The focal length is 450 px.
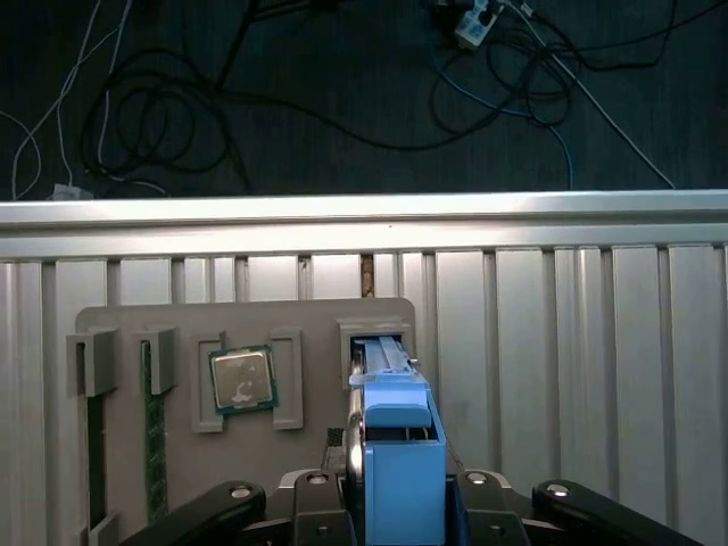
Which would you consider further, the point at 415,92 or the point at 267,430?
the point at 415,92

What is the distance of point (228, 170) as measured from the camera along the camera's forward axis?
1.14m

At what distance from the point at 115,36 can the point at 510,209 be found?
125.1 centimetres

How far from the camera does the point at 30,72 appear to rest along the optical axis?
112.9cm

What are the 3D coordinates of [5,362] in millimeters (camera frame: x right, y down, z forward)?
(-223, 52, 276)

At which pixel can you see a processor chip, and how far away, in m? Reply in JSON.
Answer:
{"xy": [241, 379], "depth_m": 0.263}

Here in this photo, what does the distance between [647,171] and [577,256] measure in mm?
1136

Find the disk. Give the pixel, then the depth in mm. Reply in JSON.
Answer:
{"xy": [404, 456], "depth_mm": 113}

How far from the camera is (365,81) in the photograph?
116.4 cm

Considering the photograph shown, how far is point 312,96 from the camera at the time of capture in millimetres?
1153

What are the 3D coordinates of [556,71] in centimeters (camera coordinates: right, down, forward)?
(51.9, -55.8, 119.9)

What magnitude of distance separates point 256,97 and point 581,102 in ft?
2.83

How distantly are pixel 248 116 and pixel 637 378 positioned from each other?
1.08 meters

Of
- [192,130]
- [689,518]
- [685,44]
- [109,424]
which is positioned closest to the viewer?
[109,424]

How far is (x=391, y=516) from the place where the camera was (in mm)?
111

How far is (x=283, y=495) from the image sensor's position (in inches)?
4.32

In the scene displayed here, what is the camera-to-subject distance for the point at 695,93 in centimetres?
121.2

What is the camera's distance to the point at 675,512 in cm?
29.7

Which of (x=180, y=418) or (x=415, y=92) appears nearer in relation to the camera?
(x=180, y=418)

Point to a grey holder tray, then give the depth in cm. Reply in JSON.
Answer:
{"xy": [308, 324], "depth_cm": 27.7}
